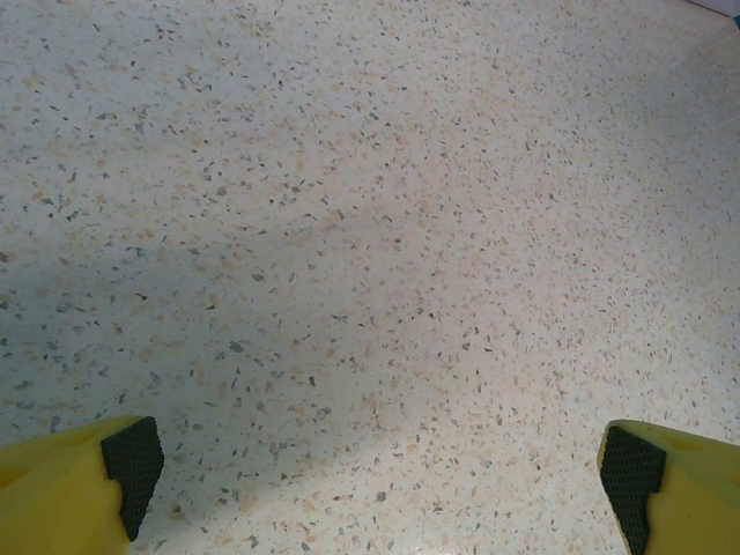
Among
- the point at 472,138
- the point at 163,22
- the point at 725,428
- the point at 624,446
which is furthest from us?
the point at 725,428

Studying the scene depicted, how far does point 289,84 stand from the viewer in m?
0.195

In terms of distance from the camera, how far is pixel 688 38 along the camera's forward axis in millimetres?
402

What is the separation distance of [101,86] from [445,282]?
0.153 m

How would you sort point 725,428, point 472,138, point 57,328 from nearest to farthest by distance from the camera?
point 57,328 → point 472,138 → point 725,428

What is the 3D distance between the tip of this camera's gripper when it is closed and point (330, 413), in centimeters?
7.1

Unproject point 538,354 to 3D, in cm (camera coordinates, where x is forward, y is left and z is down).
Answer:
(21.3, -8.0, 3.7)

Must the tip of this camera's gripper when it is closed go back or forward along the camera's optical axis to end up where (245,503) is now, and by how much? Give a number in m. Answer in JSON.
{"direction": "forward", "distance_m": 0.048}

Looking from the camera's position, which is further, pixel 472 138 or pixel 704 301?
pixel 704 301

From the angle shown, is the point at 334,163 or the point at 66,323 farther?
the point at 334,163

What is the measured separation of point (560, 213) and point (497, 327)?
88 mm

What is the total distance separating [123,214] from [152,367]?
0.171 feet

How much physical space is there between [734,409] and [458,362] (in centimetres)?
20.4

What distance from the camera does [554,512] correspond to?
191 mm

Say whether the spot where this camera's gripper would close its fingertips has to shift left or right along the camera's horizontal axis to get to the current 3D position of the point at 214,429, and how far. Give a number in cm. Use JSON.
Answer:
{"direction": "left", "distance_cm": 5.1}

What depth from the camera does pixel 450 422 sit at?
0.181m

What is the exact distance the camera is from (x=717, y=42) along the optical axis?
42.8 cm

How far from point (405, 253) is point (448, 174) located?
0.053 m

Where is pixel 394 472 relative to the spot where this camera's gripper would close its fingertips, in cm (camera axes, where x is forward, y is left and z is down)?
(7.2, -0.8, 3.8)

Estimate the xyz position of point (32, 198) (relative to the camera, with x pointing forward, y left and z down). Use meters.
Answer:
(0.139, 0.106, -0.025)

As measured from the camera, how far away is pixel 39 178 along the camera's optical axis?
14.2cm

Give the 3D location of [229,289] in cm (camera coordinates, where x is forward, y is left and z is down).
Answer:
(15.8, 4.9, 0.4)

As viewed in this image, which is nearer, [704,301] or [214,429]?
[214,429]

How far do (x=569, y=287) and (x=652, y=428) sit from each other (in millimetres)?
164

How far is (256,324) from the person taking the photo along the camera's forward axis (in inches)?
6.24

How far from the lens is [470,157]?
0.758 feet

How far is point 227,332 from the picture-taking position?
0.503ft
